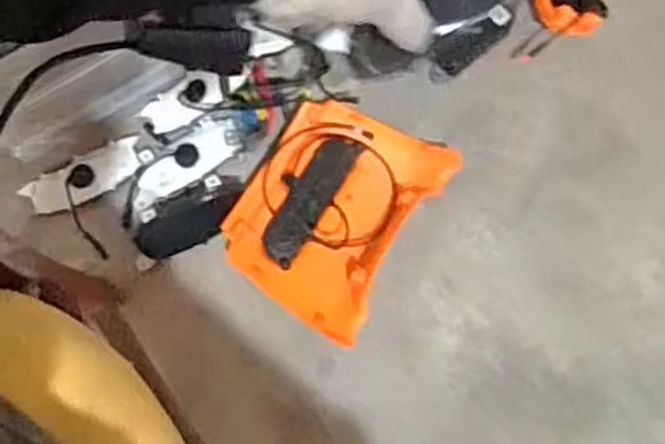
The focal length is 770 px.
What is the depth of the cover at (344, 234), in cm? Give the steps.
Edges: (386, 123), (276, 304)
True size ≈ 23.4 cm
Apparent size = sqrt((386 - 276)^2 + (304 - 123)^2) = 212 px
Distance from the camera = focal length * true size / apparent size = 770 * 23.4 / 212 = 85.0 cm
